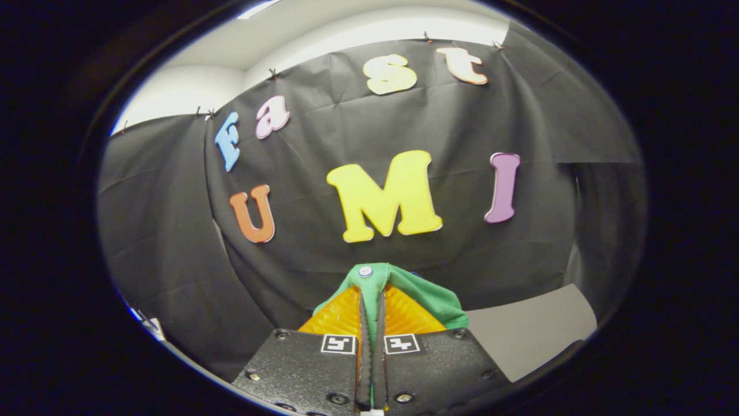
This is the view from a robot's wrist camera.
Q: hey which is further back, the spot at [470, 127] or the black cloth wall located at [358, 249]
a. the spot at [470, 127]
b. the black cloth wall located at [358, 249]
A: b.
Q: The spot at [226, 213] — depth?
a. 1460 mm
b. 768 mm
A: b.
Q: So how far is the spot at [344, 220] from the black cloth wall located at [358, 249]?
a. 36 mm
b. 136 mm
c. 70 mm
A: b.
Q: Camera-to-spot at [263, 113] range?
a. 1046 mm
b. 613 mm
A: b.
